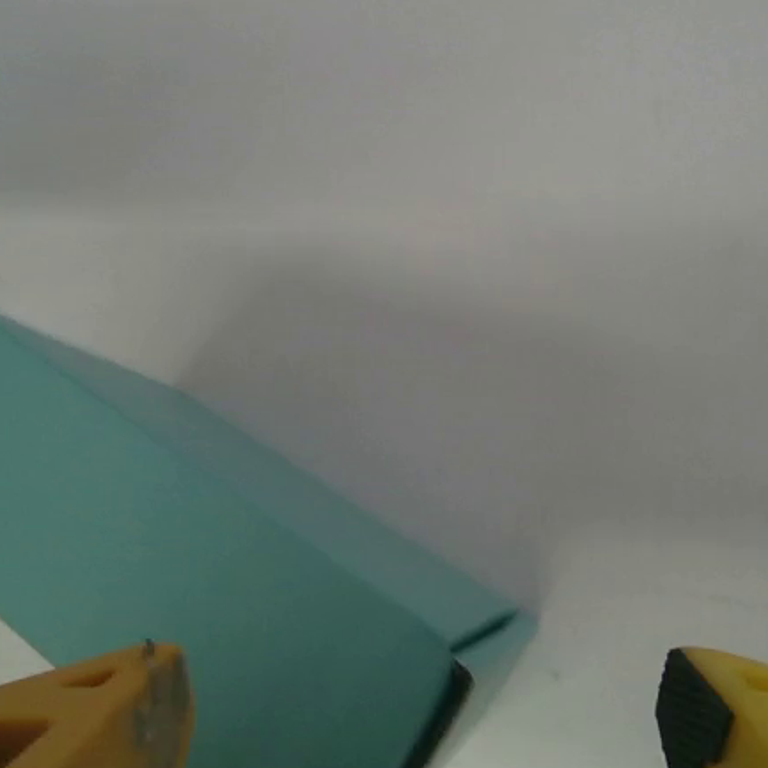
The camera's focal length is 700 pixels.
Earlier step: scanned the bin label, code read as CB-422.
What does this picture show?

It's a close-up wrist-camera view of a teal box-shaped object on a whitish surface, with yellow-orange gripper fingers at the lower edges.

how far from the box at [116, 515] are the gripper tips right now

approx. 2.9 inches

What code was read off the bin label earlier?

The bin label code was CB-422.

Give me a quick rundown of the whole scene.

A teal, box-like object with a dark gap near one end sits on a pale surface, running in from the left side of the view. Two yellow-orange gripper fingers show at the bottom corners, the right one with a black ridged pad. The rest is plain grey-white background with soft shadows.

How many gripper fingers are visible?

Two gripper fingers are visible.

